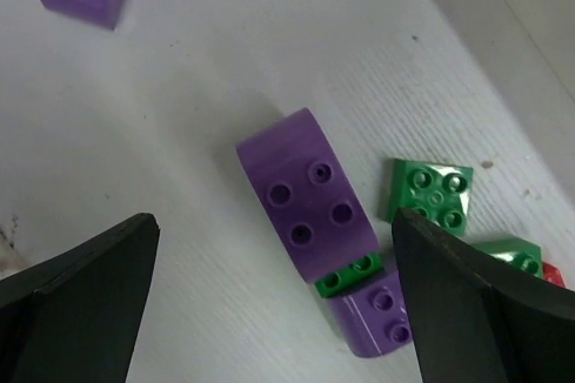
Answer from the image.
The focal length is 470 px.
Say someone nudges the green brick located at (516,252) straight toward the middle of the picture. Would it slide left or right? left
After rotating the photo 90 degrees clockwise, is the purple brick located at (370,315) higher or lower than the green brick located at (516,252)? higher
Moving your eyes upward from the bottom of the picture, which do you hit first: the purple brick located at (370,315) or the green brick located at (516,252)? the purple brick
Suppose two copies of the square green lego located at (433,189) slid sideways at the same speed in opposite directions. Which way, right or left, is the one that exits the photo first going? right
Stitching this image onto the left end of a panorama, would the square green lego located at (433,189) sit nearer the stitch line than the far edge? yes
